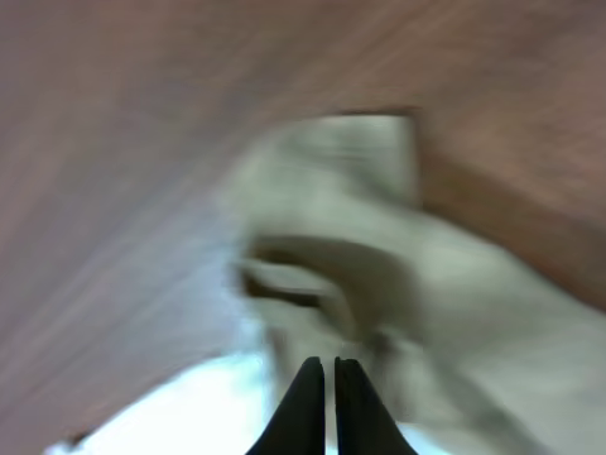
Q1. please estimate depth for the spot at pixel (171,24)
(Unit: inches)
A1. It's 6.8 in away.

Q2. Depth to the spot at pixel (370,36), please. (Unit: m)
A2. It's roughly 0.127 m from the lens.

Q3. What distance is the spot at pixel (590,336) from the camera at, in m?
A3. The depth is 0.101 m.

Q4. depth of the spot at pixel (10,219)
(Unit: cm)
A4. Maybe 26.2 cm.

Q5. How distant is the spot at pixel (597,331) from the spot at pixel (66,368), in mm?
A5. About 263 mm, straight-line.

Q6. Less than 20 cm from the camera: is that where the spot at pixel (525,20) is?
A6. Yes.

